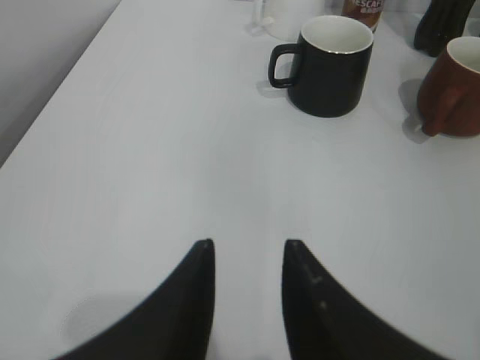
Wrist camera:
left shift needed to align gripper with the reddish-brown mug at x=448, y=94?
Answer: no
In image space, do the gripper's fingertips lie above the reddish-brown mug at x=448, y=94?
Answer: no
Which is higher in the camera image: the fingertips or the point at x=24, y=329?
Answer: the fingertips
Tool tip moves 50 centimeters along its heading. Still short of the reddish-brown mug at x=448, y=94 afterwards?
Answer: no
